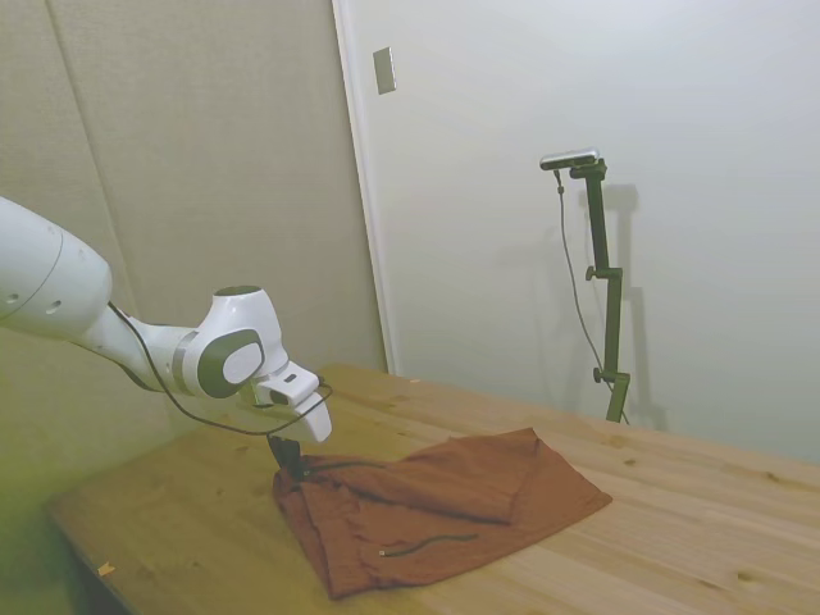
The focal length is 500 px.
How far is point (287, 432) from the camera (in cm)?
80.3
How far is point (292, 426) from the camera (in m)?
0.79
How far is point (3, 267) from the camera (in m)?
0.44
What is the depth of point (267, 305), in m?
0.75
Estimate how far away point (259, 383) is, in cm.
75.7
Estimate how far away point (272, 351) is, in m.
0.76
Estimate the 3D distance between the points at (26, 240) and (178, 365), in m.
0.25
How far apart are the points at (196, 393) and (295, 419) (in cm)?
16.3
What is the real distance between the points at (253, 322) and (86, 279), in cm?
24.9
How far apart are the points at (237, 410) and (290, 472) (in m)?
0.14
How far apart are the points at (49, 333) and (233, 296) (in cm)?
24.2
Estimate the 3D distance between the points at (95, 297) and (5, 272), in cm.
8.0
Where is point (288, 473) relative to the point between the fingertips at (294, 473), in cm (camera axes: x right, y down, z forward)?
-0.7, -0.3, -0.9
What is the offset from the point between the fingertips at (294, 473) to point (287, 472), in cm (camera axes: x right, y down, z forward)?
-0.8, -0.6, -1.2
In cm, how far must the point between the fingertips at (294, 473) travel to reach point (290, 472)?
1.8
